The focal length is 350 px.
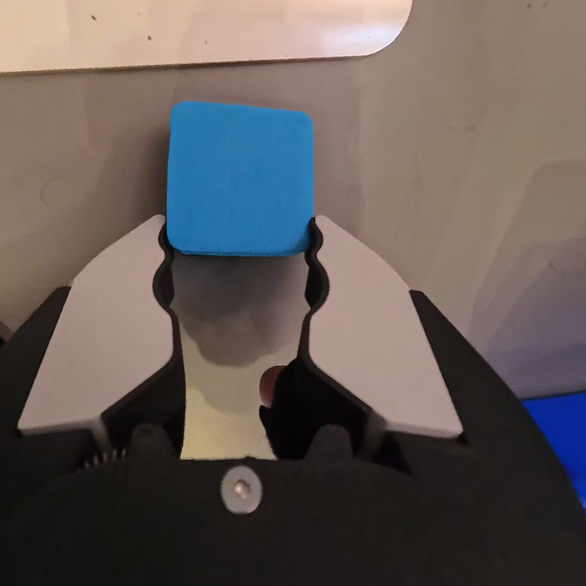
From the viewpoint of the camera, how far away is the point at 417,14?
133 mm

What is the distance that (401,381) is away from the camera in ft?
0.25

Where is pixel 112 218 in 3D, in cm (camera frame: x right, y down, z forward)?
(-7.3, -3.1, 13.0)

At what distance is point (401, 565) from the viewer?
0.168 ft

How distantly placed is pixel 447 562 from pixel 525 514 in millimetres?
18

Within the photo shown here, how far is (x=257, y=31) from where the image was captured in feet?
0.39

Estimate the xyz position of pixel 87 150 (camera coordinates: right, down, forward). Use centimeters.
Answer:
(-7.9, -5.5, 11.8)

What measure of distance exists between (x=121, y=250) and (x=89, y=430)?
0.177 ft

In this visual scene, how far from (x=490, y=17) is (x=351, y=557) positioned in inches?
7.28

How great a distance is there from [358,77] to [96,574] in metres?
0.16

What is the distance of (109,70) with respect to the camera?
0.11 m

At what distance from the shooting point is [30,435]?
58 mm

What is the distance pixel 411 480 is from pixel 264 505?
0.86 inches

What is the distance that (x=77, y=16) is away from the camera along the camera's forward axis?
101 millimetres

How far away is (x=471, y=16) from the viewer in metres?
0.14

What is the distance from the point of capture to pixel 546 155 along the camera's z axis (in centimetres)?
17.1

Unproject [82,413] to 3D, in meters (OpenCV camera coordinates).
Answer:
(-0.038, 0.021, 0.061)
